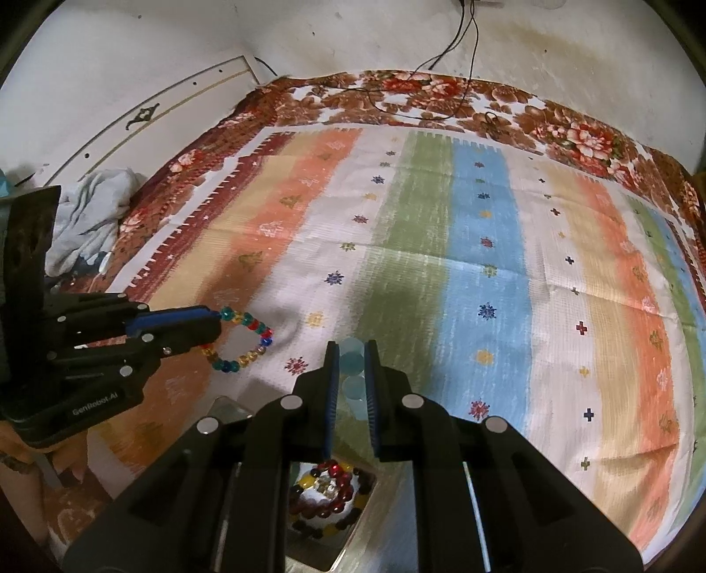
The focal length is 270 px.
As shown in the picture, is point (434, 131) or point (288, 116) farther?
point (288, 116)

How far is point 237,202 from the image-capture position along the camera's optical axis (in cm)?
46.6

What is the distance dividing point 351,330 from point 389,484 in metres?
0.167

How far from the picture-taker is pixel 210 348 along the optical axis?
15.1 cm

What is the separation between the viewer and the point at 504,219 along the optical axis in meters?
0.374

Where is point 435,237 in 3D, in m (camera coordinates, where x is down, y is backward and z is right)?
(-0.066, -0.363, 0.115)

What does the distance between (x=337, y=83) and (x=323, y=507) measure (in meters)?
1.132

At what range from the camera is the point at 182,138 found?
70.0 centimetres

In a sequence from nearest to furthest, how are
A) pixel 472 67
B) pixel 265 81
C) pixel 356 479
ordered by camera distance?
1. pixel 356 479
2. pixel 472 67
3. pixel 265 81

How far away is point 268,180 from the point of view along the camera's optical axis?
0.497 meters

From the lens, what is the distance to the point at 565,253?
32.1 centimetres

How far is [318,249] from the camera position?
1.206ft

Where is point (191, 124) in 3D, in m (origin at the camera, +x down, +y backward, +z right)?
(-0.576, -0.718, -0.579)

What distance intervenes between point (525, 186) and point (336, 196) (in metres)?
0.369

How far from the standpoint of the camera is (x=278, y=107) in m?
0.757

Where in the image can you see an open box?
(353,529)

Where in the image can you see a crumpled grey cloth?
(93,207)

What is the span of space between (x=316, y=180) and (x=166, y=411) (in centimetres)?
44.3

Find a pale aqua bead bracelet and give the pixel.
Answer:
[353,379]

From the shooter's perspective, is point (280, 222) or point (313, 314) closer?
point (313, 314)
